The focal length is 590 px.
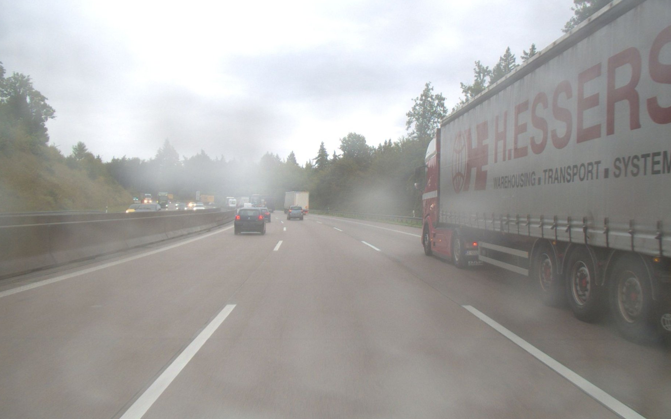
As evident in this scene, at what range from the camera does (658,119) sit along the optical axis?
20.5ft

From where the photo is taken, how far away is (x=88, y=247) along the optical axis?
666 inches

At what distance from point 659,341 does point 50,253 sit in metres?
13.2

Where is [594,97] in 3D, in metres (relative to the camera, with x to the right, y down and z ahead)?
(3.46, -1.42, 7.83)

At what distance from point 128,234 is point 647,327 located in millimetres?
18022

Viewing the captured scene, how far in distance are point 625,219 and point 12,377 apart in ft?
22.0

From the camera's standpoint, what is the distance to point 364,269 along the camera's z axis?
48.1ft

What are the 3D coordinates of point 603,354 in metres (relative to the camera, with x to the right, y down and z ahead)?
(2.84, 1.47, 6.23)

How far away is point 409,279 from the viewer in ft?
41.6

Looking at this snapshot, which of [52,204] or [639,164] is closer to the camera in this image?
[639,164]

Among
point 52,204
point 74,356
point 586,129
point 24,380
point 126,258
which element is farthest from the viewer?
point 52,204

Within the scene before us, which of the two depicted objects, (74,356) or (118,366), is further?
(74,356)

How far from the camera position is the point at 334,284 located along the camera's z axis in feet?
38.7

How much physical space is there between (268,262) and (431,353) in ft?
34.4

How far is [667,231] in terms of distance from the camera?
614 cm

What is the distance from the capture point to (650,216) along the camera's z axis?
6.49m

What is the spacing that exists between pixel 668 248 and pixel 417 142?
66355mm

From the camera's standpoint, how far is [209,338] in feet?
22.8

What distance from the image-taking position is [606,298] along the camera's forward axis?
7680 millimetres

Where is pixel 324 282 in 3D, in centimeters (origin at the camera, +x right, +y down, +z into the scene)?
(-22, 143, 1218)

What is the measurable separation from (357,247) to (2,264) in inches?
506

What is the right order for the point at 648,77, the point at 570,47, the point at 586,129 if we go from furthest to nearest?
the point at 570,47 > the point at 586,129 > the point at 648,77

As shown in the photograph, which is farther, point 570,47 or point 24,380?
point 570,47
